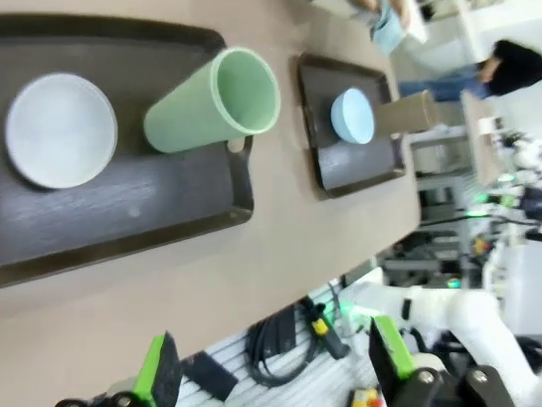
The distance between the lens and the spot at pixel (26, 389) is 30 centimetres.
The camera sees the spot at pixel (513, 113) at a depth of 354 centimetres.
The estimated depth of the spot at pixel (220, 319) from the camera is 55 centimetres.
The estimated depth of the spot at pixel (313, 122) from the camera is 71 centimetres.
